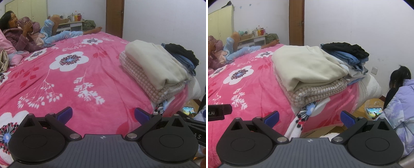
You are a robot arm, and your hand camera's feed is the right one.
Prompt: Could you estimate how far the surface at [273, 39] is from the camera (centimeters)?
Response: 195.9

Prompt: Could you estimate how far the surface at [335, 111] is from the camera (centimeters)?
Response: 36.2

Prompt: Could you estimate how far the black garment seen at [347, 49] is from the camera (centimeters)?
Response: 36.7

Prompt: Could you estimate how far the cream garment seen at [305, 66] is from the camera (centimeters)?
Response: 29.3

